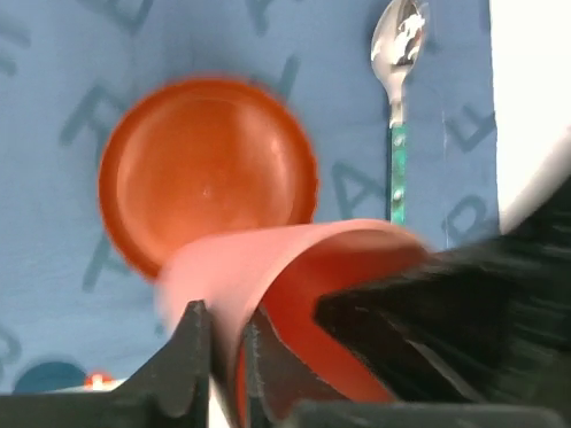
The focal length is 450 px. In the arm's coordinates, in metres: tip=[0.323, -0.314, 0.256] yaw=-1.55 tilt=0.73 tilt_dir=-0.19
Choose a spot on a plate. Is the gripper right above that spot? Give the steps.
Plate: at (205, 172)
Where the gripper would land: (230, 310)
Gap right in the picture ≈ 0.017 m, after correcting for the viewing angle (in raw pixels, the point is left of the landing spot)
Gap up in the picture ≈ 0.051 m
Picture right, in the arm's axes = (cos(yaw), sin(yaw)) = (cos(-1.55), sin(-1.55)) = (0.021, -1.000)
Picture up, in the arm's axes = (-sin(yaw), cos(yaw)) = (1.000, 0.021)
Move = gap right * picture right + gap up * picture up = 0.017 * (0.021, -1.000) + 0.051 * (1.000, 0.021) = (0.051, -0.016) m
Target = tip + move = (0.323, -0.314) + (0.051, -0.016) = (0.374, -0.330) m
Distance to move = sqrt(0.051^2 + (-0.016)^2) = 0.053 m
Lined up (within 0.02 m)? 0.053 >= 0.02, so no
